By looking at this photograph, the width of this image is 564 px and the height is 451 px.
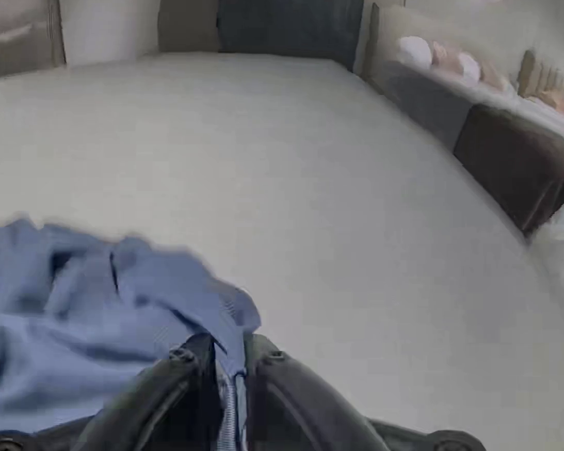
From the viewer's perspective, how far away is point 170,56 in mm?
984

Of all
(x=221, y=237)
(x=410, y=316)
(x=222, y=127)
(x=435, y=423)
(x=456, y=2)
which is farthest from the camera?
(x=456, y=2)

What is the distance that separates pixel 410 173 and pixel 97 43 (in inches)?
108.89

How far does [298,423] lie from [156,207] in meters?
0.295

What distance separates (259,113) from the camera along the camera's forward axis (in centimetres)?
55.8

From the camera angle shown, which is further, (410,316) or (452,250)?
(452,250)

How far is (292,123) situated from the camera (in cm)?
53.9

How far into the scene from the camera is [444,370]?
0.714 ft

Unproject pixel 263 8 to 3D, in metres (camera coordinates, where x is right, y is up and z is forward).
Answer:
(-0.093, 1.889, 2.106)

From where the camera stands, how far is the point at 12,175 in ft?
1.014

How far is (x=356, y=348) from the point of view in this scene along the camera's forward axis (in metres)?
0.226

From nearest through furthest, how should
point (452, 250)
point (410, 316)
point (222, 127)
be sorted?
point (410, 316), point (452, 250), point (222, 127)

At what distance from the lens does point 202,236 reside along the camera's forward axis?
28.9 centimetres

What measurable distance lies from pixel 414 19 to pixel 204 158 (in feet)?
9.322

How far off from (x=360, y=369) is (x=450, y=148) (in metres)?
1.743

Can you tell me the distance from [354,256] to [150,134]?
14.65 inches

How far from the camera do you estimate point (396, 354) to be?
226mm

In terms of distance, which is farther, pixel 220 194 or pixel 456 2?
pixel 456 2

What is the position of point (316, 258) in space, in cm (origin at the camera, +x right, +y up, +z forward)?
(3.4, -3.3, 29.2)

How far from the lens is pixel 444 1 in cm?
215.0

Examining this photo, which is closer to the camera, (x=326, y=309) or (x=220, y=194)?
(x=326, y=309)

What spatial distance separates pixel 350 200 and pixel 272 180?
0.344 ft

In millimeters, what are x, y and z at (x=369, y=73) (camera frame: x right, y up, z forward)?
(892, 1438, 2531)
